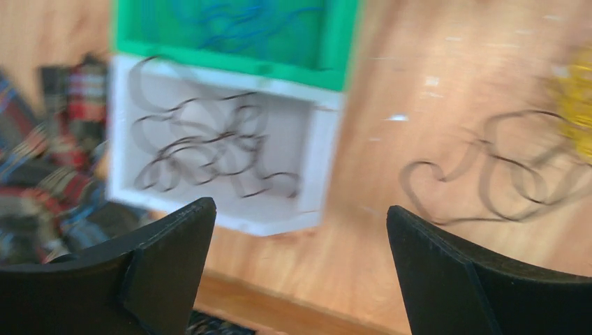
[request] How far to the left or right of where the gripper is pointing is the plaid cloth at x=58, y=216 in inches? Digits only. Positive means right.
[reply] -10.5
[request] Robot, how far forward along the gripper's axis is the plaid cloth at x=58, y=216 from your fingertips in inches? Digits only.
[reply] 3.3
